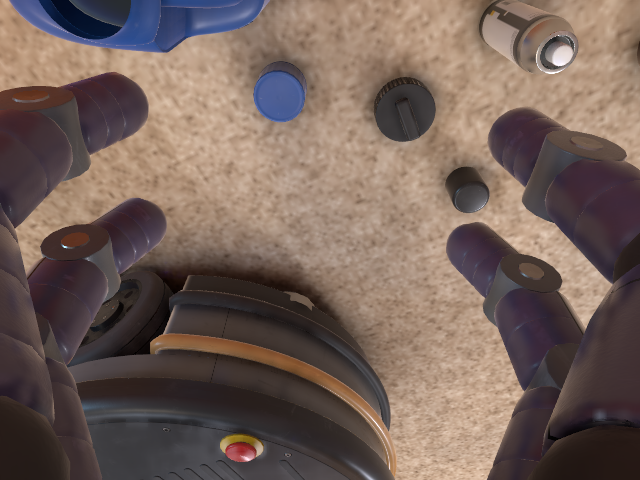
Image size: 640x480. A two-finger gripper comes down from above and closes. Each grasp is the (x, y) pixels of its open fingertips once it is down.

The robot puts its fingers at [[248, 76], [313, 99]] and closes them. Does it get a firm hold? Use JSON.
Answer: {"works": true}

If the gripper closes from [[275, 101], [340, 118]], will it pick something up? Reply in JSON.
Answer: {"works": false, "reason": "finger_hits_object"}

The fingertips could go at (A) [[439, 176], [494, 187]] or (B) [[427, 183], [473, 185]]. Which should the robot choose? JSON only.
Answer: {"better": "A", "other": "finger_hits_object"}

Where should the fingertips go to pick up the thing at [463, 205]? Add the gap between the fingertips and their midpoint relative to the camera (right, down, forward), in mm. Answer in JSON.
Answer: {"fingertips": [[441, 198], [489, 173]], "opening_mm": 67, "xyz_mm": [188, -70, 569]}

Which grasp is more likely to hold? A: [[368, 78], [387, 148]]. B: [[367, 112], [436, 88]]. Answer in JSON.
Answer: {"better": "B", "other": "slips"}

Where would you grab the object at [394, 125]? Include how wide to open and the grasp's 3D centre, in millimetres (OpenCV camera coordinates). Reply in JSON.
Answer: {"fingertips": [[367, 125], [439, 89]], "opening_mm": 90, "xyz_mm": [97, -155, 515]}

